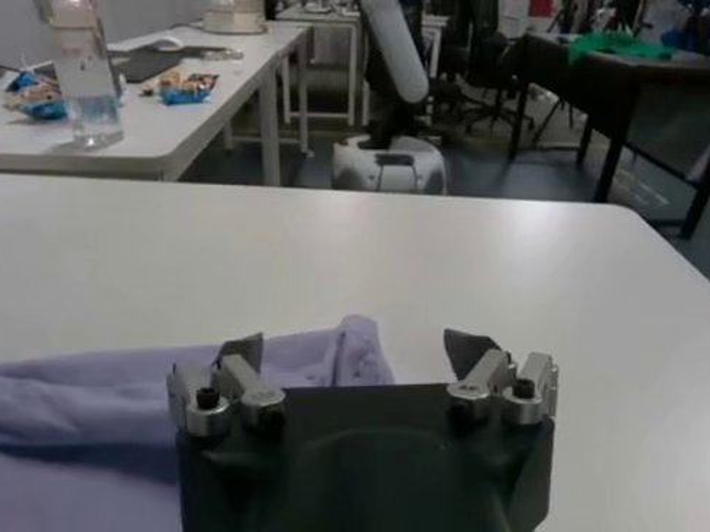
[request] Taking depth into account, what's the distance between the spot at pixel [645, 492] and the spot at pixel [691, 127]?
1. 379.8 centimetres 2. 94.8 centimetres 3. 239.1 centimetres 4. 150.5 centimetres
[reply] 3. 239.1 centimetres
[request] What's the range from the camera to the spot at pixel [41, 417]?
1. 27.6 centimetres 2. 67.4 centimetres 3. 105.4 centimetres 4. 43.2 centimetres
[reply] 1. 27.6 centimetres
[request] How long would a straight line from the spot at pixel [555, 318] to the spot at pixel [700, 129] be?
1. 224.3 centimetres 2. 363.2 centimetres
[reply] 1. 224.3 centimetres
